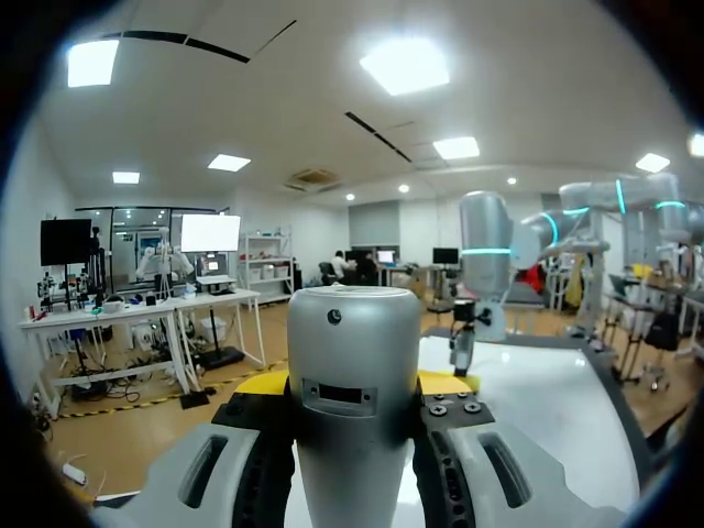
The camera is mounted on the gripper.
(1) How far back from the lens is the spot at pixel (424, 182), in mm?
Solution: 4288mm
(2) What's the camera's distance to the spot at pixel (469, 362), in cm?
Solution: 39.0cm
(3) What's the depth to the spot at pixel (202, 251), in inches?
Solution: 71.8in
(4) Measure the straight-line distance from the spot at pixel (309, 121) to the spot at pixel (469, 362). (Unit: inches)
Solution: 110.9in
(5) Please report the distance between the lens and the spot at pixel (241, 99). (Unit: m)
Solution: 1.643m
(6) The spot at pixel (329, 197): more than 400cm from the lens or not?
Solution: yes
